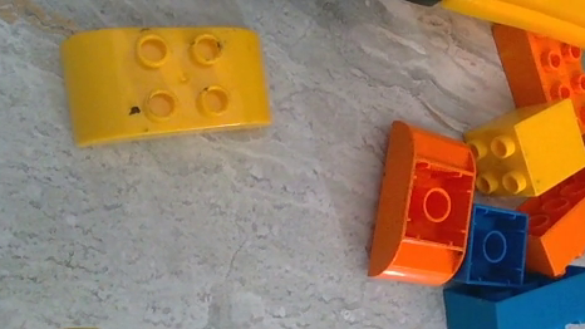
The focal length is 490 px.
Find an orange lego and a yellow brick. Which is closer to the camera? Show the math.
Orange lego: at (431, 171), depth: about 19.2 cm
Yellow brick: at (137, 82), depth: about 14.3 cm
Comparison: 14.3 < 19.2
Closer to the camera: yellow brick
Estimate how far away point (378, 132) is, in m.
0.205
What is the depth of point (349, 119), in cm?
19.9
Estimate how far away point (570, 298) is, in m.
0.210
